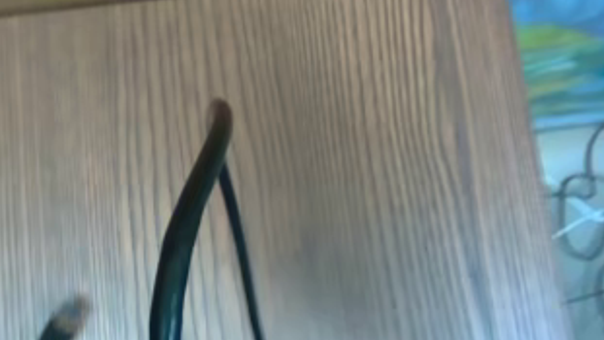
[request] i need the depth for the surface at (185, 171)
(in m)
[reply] About 0.396 m from the camera.
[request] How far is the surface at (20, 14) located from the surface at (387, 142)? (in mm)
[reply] It comes to 256 mm.
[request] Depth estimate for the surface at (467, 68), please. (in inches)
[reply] The surface at (467, 68) sits about 17.2 in away.
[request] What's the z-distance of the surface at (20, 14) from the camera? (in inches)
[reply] 15.4 in or so.
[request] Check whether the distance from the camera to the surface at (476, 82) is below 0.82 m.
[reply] yes
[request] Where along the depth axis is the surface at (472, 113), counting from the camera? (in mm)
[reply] It's roughly 433 mm from the lens.
